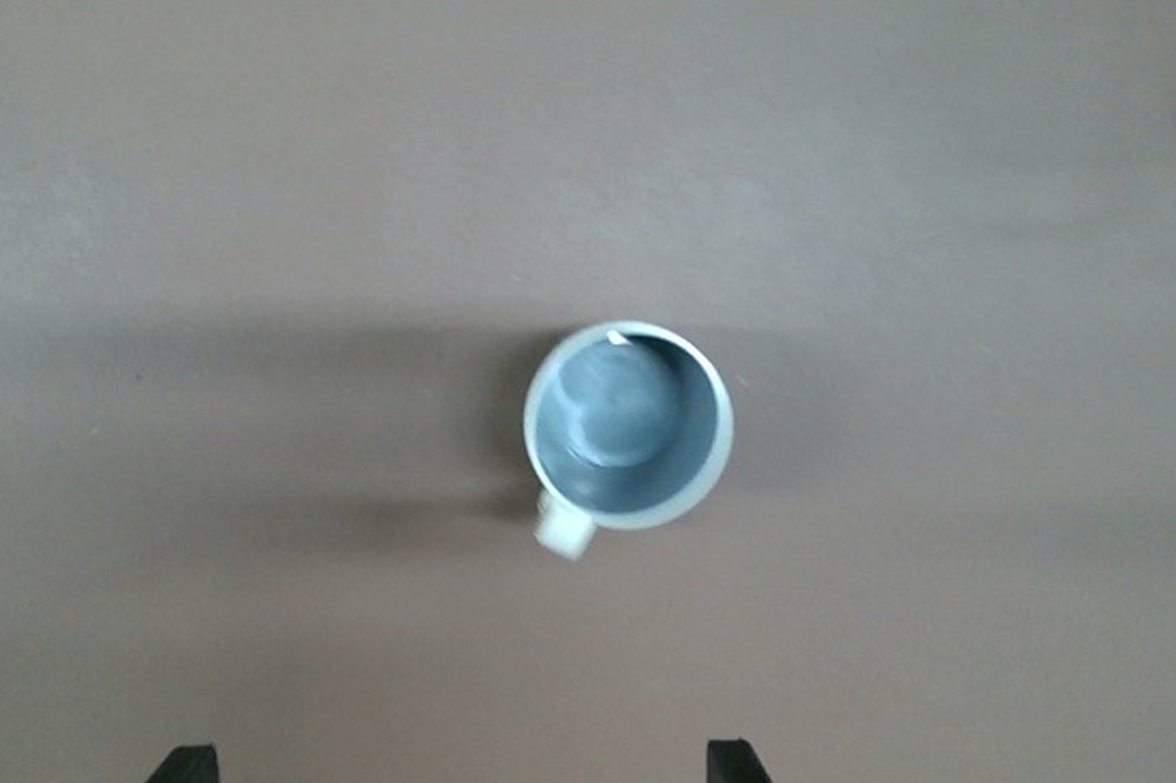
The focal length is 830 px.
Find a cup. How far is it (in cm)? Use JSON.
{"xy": [627, 405], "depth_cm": 41.6}
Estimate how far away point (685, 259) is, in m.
0.41
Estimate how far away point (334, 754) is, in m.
0.47
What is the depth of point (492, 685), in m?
0.46
